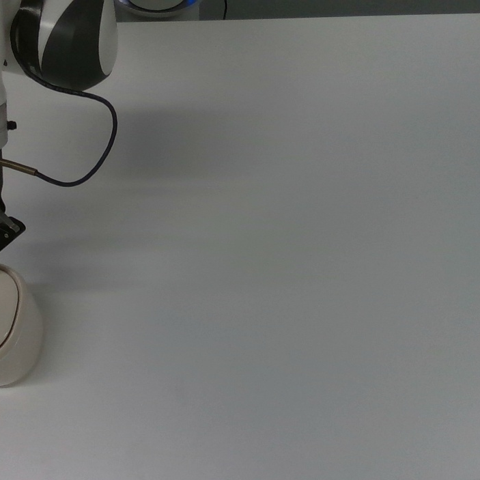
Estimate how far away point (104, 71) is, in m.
0.642
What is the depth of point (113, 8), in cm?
63.6
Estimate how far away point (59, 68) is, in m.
0.619
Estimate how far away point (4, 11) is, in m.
0.602
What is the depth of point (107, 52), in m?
0.627
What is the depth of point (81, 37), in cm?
60.0
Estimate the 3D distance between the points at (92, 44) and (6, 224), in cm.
21.5
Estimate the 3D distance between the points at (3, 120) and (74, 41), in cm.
10.7
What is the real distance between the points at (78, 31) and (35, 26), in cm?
4.4
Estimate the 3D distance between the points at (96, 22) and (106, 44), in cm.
2.4
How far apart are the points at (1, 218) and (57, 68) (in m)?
0.174
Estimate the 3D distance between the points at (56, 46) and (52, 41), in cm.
0.6
